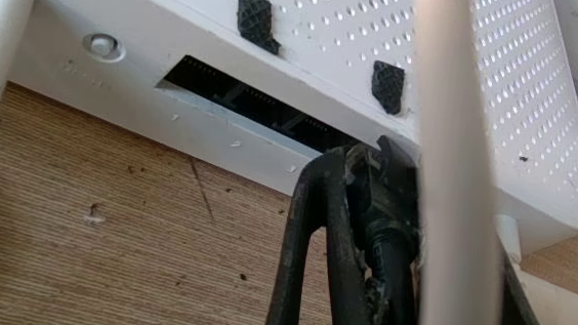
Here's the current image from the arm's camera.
From the camera's viewpoint, the closer of pixel <525, 96> and pixel <98, 175> is pixel <98, 175>.
Looking at pixel <276, 186> and pixel <50, 273>, the one further back is pixel <276, 186>.
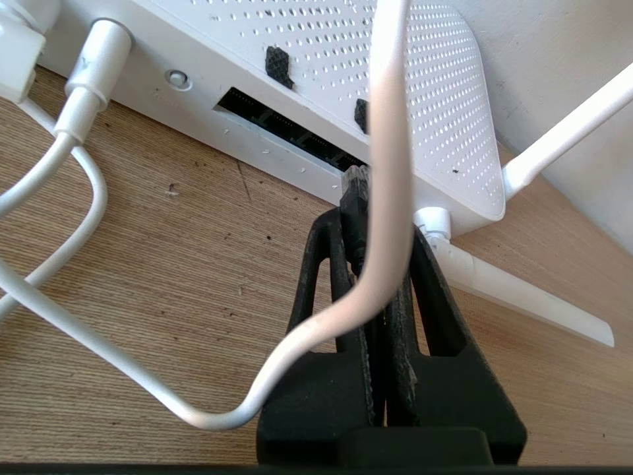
From the camera's viewpoint, the closer of pixel <258, 71> and pixel <287, 239> is pixel <258, 71>.
Looking at pixel <122, 123> and pixel <453, 260>, the one further back is pixel <453, 260>.
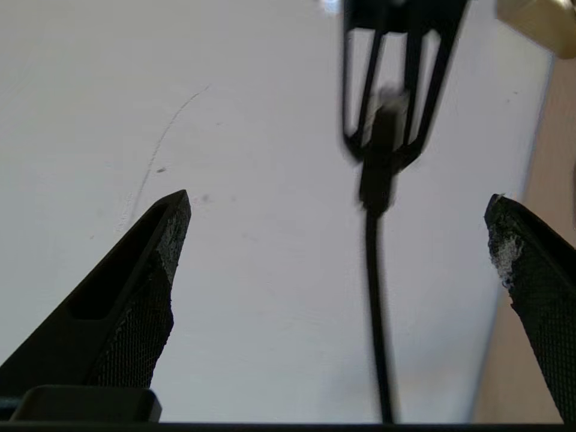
From the camera's viewpoint, the closer of pixel <555, 340> and pixel <464, 247> is pixel <555, 340>.
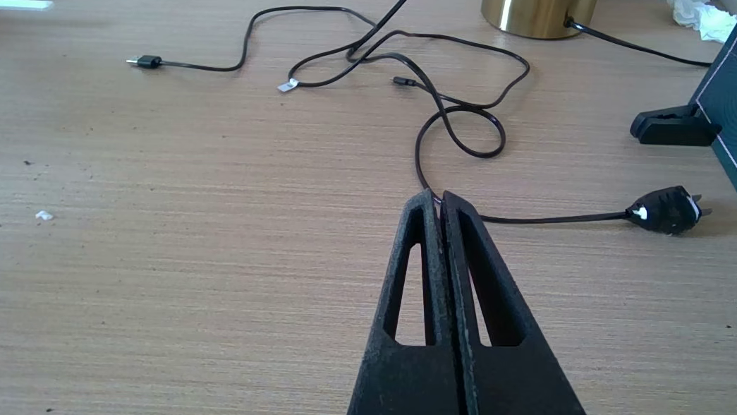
From the camera's viewpoint, the closer of pixel <530, 266> and pixel <677, 58> is pixel <530, 266>.
